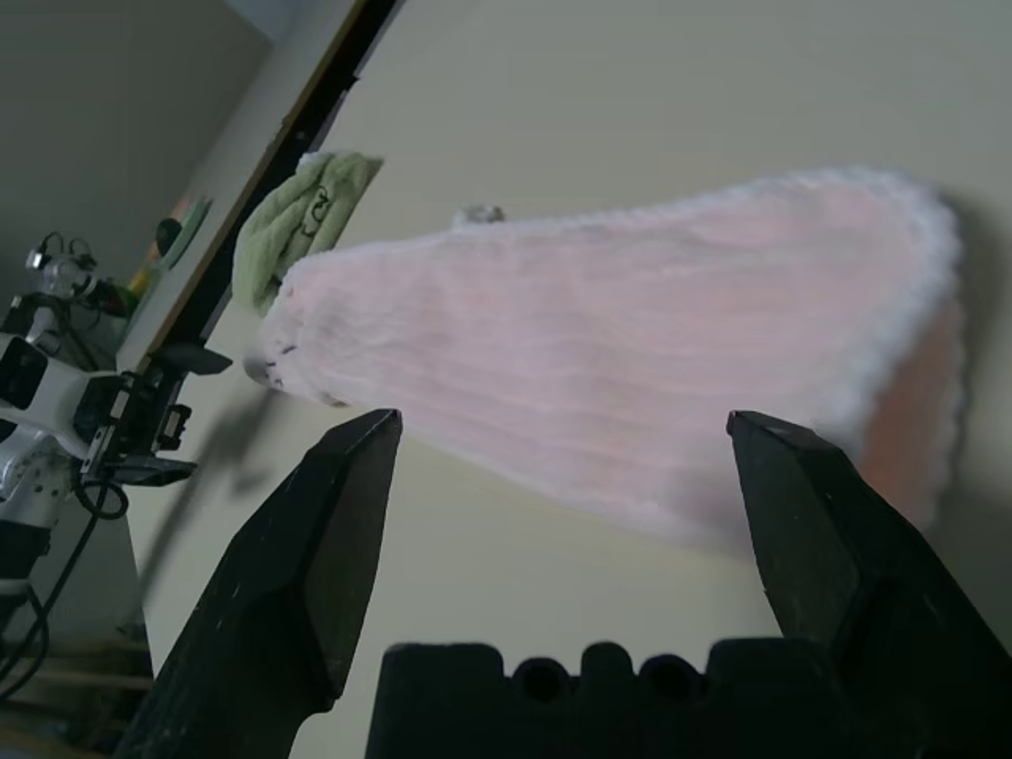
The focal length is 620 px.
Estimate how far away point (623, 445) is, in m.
0.21
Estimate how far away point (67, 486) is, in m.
0.49
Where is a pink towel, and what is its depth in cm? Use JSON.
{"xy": [577, 354], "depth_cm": 24.4}
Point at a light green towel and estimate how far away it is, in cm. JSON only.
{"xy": [301, 220], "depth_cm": 56.0}
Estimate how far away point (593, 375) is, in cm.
23.5
